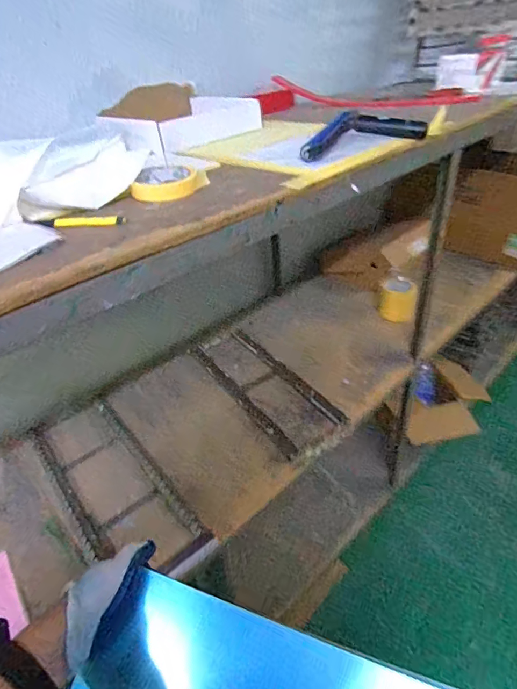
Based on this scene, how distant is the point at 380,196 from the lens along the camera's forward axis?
5.298ft

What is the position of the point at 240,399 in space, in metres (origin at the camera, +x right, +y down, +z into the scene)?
(-0.046, 0.142, 1.079)

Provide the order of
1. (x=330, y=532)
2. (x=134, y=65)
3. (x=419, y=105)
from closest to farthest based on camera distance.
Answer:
1. (x=134, y=65)
2. (x=419, y=105)
3. (x=330, y=532)

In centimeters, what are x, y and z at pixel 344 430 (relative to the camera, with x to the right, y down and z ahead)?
(20.3, 20.3, 99.1)

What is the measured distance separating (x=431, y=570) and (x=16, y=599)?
48.83 inches

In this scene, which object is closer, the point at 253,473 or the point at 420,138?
the point at 420,138

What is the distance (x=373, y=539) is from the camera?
1.50 metres

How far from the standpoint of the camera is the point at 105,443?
103.1cm

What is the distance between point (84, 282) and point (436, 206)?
0.86 meters

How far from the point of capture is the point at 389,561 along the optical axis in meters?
1.44

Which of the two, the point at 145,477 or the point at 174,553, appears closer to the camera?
the point at 174,553

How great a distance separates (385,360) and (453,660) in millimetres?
916

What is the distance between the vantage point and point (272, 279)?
1525 mm

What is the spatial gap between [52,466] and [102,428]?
0.15 meters

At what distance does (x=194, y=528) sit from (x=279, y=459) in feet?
0.80

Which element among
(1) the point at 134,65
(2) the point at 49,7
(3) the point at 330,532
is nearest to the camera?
(2) the point at 49,7

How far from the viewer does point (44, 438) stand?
3.394 ft

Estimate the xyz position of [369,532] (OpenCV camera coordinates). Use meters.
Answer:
(0.400, 0.676, 1.507)

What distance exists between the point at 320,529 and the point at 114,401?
2.487 ft

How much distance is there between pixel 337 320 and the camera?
1.40 m

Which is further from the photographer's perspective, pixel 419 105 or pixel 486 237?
pixel 486 237

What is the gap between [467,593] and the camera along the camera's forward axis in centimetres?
132.3

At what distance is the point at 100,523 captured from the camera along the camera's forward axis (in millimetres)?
842
